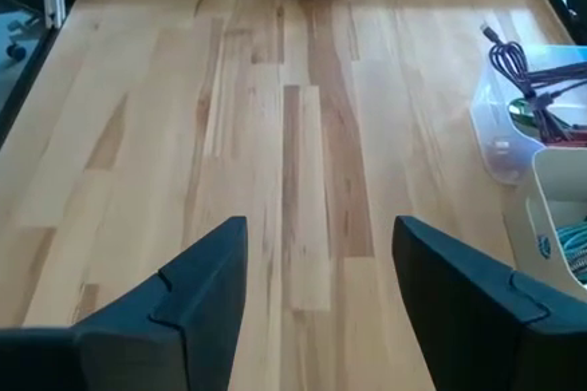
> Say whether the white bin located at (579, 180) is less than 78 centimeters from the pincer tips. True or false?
True
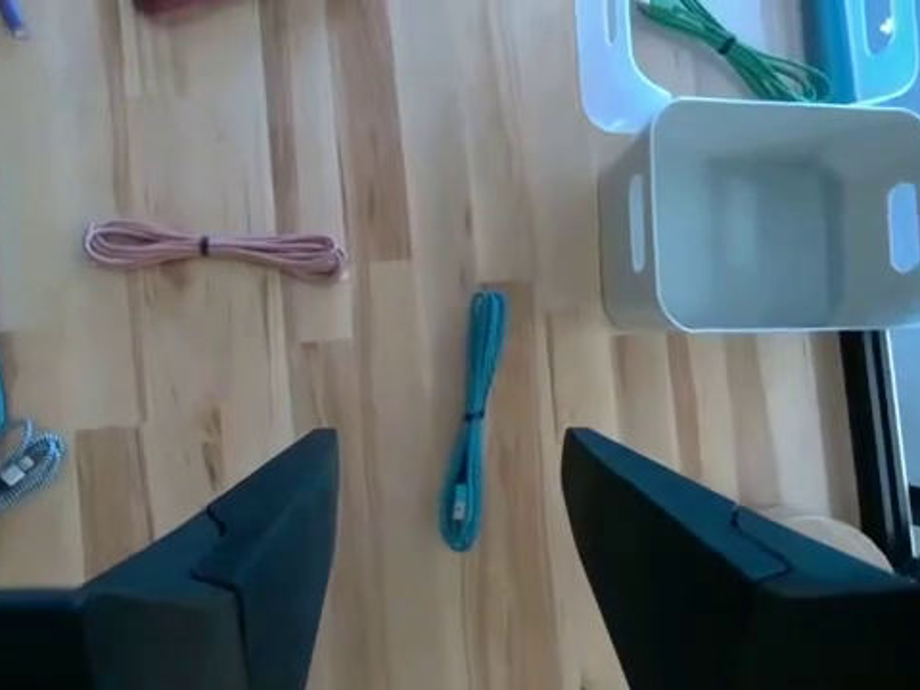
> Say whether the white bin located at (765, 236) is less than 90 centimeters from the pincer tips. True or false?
True
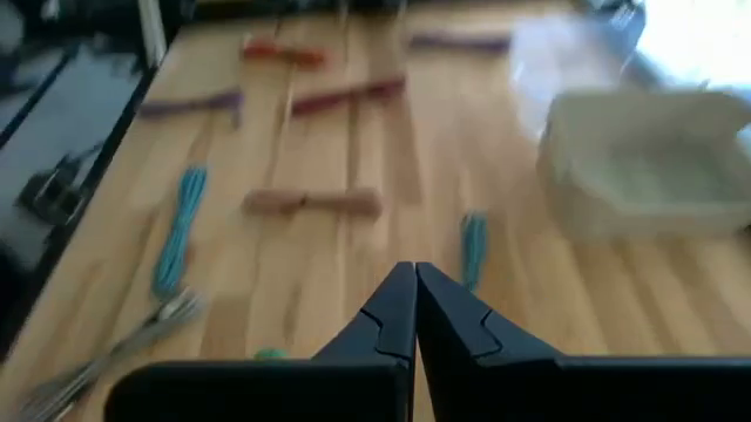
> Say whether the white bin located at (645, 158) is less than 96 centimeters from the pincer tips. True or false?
True
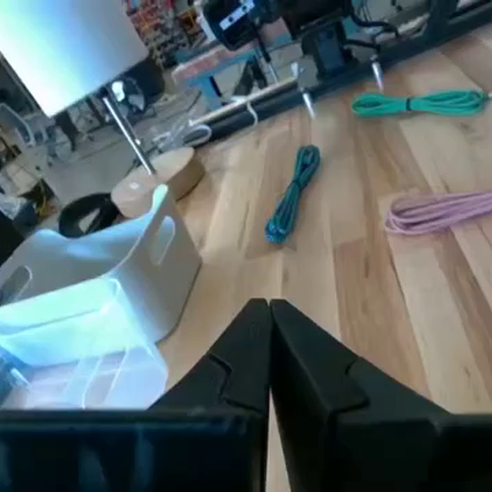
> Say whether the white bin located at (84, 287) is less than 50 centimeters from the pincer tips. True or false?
True
